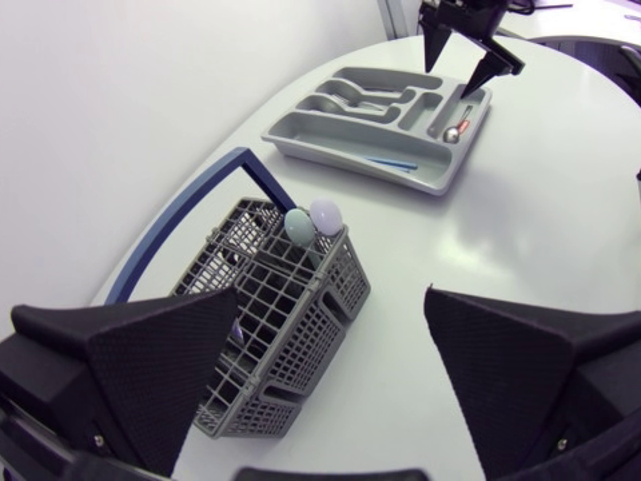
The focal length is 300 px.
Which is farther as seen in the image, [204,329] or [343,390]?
[343,390]

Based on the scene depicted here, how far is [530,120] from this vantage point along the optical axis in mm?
409

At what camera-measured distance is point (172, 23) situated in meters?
0.488

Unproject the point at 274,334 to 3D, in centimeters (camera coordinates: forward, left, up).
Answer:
(23.7, 3.8, -7.7)

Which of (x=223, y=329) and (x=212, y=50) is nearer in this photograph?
(x=223, y=329)

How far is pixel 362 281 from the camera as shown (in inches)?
12.84

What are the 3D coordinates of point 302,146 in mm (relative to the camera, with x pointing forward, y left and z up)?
(478, 30, 154)

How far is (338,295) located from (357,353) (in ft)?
0.256

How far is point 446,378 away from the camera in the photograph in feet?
0.863

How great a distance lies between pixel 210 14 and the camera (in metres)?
0.543

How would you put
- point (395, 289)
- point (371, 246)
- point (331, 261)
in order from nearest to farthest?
point (331, 261) < point (395, 289) < point (371, 246)

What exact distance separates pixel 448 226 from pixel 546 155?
0.217 metres

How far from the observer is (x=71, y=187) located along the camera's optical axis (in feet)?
1.492

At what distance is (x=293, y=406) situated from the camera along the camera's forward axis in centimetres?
27.5

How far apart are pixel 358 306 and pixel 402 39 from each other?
0.847 m

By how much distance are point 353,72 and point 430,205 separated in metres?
0.410

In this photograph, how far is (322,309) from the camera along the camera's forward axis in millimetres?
268

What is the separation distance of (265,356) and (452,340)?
0.549 feet

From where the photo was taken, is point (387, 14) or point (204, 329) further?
point (387, 14)

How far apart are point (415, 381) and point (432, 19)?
1.427 feet

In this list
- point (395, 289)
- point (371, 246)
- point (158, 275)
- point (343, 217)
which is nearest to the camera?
point (395, 289)

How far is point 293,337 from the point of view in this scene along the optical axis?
249mm

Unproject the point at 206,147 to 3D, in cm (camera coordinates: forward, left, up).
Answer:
(69.3, 28.7, 22.7)
